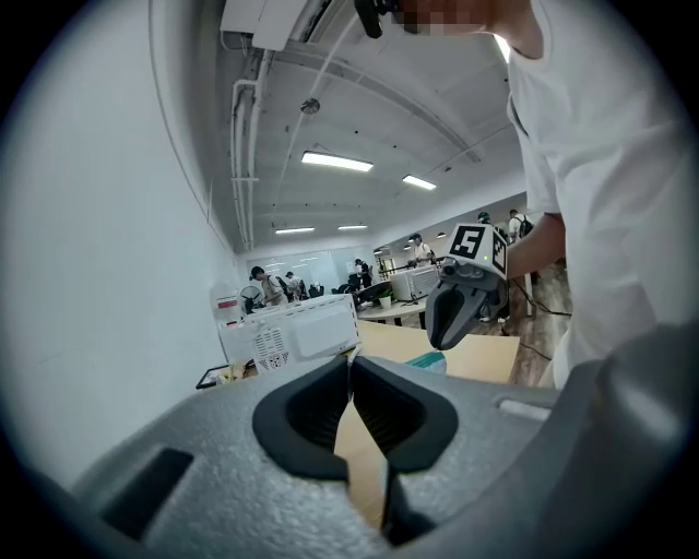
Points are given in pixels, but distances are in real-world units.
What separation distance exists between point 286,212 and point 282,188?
1327 mm

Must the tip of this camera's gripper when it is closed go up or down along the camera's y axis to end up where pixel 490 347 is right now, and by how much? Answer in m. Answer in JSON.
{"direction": "down", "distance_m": 0.193}

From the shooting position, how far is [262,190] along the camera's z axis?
143.94 inches

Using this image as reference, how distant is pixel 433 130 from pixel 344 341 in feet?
13.898

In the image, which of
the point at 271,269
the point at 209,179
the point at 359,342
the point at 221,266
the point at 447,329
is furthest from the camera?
the point at 271,269

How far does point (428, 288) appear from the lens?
4.809ft

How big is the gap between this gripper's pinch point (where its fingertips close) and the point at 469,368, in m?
0.479

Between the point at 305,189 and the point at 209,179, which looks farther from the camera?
the point at 305,189

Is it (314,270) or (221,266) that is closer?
(221,266)

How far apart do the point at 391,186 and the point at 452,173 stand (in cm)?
193.0

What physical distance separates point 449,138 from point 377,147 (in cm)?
156.1

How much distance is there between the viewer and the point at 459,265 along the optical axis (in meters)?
0.227

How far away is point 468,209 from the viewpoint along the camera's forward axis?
3893 mm

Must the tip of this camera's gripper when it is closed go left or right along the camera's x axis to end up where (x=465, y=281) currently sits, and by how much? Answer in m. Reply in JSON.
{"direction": "right", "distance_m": 0.169}

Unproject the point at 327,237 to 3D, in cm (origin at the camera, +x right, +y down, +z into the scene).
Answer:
(-80.5, -131.6, 579.7)

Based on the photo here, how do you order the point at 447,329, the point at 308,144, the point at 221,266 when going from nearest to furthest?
the point at 447,329 → the point at 221,266 → the point at 308,144

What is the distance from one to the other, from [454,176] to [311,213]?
4.803 metres

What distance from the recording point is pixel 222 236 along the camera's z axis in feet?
8.411

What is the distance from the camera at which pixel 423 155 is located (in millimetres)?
3431

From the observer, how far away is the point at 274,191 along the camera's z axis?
12.696ft

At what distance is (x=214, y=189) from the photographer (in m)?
1.979

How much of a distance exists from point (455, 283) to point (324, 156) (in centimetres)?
256.0

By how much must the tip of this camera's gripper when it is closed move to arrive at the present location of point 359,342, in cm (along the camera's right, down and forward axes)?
(4.1, 26.8, 62.2)

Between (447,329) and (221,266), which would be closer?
(447,329)

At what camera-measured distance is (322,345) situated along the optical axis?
612mm

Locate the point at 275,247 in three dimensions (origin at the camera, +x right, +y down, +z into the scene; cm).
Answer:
(-243.7, -88.1, 512.3)

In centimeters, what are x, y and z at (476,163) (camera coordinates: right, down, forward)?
(357.8, -311.8, 338.1)
